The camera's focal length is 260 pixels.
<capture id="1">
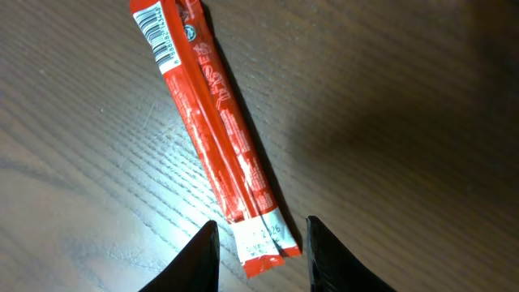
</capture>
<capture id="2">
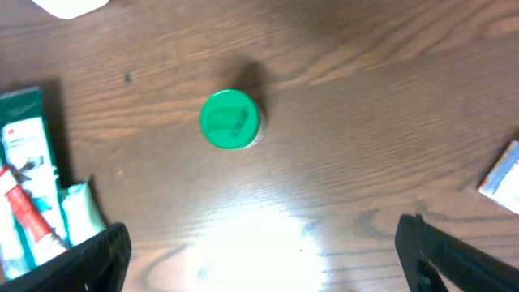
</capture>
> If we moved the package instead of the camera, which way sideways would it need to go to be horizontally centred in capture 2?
left
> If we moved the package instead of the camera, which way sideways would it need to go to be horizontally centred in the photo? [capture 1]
right
